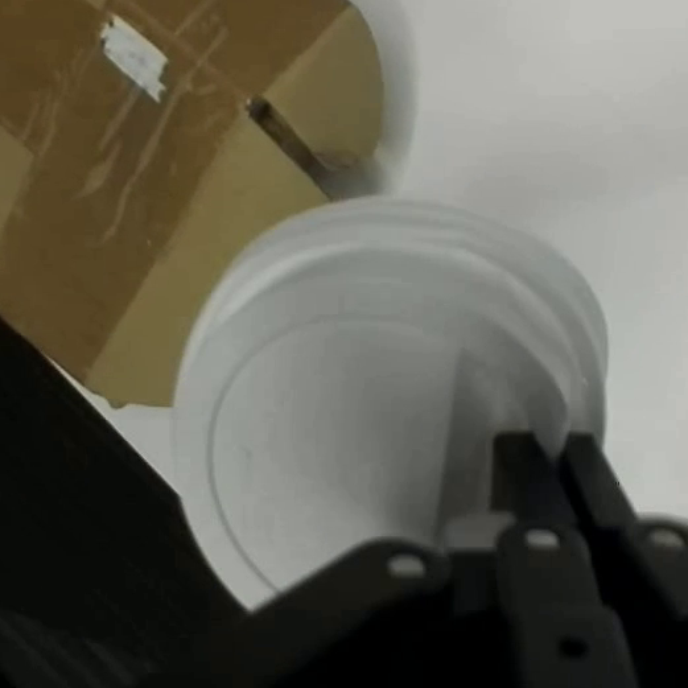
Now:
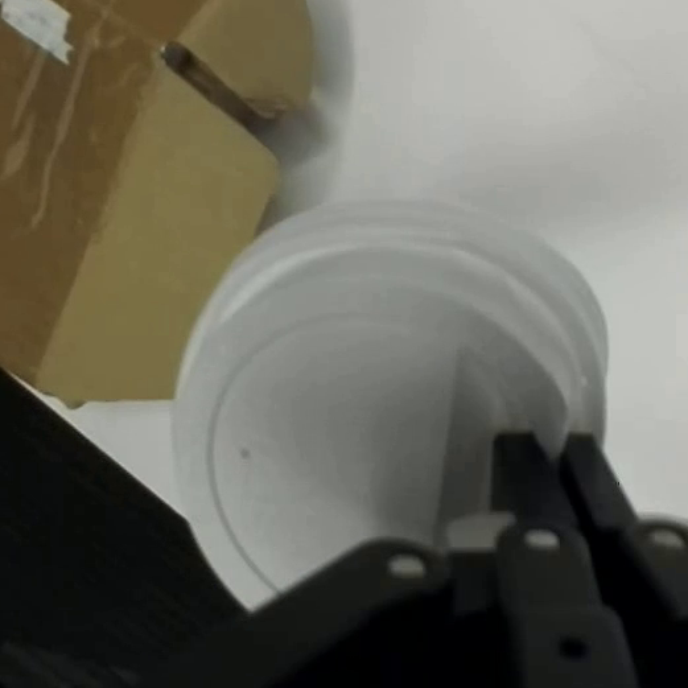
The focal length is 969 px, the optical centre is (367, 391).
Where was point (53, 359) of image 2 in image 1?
[105, 362]
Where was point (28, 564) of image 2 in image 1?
[13, 528]
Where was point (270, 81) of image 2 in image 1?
[339, 138]
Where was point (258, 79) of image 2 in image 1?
[328, 136]
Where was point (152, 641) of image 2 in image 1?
[126, 617]
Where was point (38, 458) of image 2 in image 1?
[37, 426]
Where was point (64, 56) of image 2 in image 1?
[156, 94]
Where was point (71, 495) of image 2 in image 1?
[65, 466]
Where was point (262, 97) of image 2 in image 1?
[329, 151]
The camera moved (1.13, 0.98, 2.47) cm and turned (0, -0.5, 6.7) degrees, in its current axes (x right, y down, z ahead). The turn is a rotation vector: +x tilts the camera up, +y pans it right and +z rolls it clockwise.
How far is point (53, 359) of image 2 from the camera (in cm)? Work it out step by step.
Same point in image 1: (105, 362)
Lens distortion: small
Without the rotation = (105, 362) rotated by (0, 0.5, -6.7) degrees = (112, 392)
Parallax in x = 112 - 53 = 59 px
Pixels from centre = 112 - 367 = -255 px
Depth = (focal length · move right - pixels from centre · move ahead) / parallax = (969 · 1.13 - (-255) · 2.47) / 59 = (1094.97 - (-629.85)) / 59 = 1724.82 / 59 = 29.2 cm
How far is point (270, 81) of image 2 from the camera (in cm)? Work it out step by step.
Same point in image 1: (339, 138)
Lens distortion: small
Without the rotation = (339, 138) rotated by (0, 0.5, -6.7) degrees = (318, 143)
Parallax in y = 143 - 81 = 62 px
Pixels from centre = 143 - 391 = -248 px
Depth = (focal length · move down - pixels from centre · move ahead) / parallax = (969 · 0.98 - (-248) · 2.47) / 62 = (949.62 - (-612.56)) / 62 = 1562.18 / 62 = 25.2 cm
